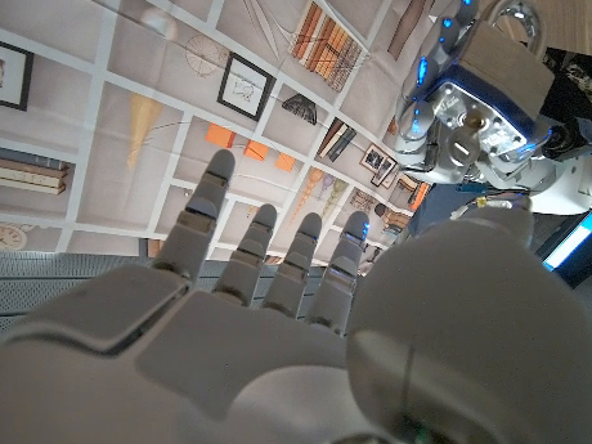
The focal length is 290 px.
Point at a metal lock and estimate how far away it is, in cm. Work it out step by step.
Pixel: (494, 81)
Edges: (460, 47), (543, 100)
Apparent size = √((543 − 460)² + (100 − 47)²) = 98 px
True size ≈ 4.6 cm
Depth = focal length × true size / apparent size = 290 × 4.6 / 98 = 13.6 cm
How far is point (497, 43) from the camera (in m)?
0.139
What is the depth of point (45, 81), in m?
0.483
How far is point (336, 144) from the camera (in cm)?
83.7
